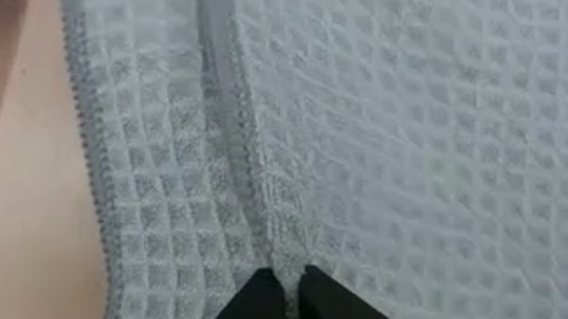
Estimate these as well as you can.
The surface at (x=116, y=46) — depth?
Approx. 14.1 centimeters
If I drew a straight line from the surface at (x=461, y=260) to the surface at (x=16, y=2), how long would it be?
Approx. 13.6 centimeters
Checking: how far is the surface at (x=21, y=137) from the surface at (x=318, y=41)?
Approx. 8.2 centimeters
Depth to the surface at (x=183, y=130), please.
Approx. 13.9 centimeters
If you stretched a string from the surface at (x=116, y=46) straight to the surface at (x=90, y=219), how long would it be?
Approx. 4.6 centimeters
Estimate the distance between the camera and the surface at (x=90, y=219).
Approx. 14.6 centimeters
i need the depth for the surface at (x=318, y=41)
Approx. 14.7 centimeters
